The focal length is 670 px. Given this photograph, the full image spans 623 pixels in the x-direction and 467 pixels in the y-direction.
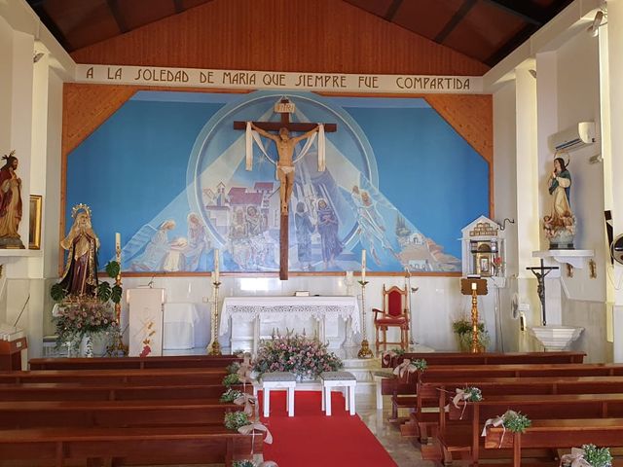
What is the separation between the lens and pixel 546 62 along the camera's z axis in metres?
9.52

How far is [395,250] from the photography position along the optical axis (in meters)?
11.5

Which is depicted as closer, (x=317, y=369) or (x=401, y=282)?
(x=317, y=369)

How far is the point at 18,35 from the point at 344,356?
253 inches

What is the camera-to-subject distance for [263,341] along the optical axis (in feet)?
33.2

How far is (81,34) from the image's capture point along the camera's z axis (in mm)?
10648

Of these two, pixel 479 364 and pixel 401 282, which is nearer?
pixel 479 364

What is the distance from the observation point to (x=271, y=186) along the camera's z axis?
11453 mm

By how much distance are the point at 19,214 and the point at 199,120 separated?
3.79 meters

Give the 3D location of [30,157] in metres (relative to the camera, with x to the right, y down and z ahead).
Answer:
(-3.86, -1.05, 9.18)

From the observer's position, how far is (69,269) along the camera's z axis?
10.0 m

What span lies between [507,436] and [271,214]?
791 cm

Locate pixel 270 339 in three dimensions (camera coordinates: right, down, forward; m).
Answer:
(-0.65, 1.66, 10.48)

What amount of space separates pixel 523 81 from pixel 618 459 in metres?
7.13

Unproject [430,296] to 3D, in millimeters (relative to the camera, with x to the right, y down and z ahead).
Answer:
(2049, 1079, 11469)

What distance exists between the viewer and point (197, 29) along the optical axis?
37.6 feet

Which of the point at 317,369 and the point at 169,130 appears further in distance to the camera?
the point at 169,130

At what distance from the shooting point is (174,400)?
15.7ft

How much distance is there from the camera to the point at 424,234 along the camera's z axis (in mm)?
11531

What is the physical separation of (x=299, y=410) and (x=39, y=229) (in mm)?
4979

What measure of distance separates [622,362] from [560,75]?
4.18 meters
